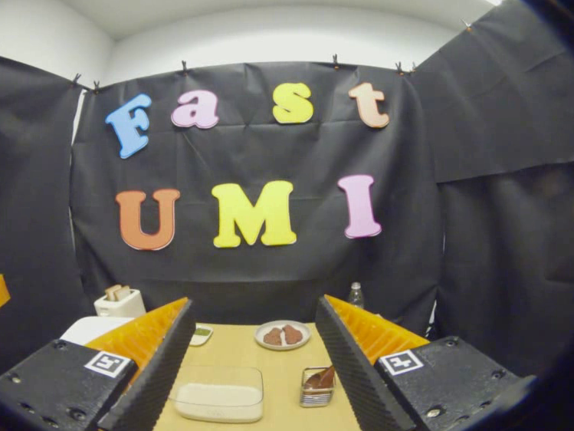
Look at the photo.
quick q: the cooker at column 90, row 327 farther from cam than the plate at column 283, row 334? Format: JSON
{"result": false}

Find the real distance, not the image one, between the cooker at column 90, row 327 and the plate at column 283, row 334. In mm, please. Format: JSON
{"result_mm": 647}

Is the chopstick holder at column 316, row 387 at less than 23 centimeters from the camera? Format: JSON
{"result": false}

